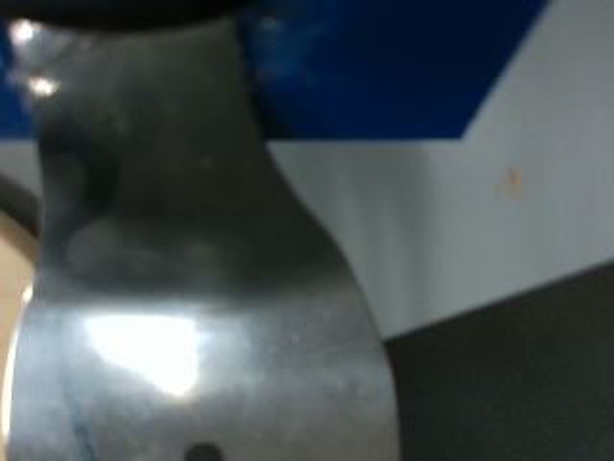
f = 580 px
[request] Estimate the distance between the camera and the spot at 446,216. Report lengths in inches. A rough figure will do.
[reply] 16 in
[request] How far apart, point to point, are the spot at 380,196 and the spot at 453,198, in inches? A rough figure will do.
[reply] 2 in
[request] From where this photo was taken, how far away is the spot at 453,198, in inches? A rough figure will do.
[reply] 16 in
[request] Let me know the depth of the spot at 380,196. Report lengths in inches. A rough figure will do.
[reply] 16 in
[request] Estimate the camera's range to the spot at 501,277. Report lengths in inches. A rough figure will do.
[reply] 15 in
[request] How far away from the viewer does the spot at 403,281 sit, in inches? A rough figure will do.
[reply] 16 in
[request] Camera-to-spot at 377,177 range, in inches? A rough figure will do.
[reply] 16 in
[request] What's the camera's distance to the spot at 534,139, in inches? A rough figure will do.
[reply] 16 in
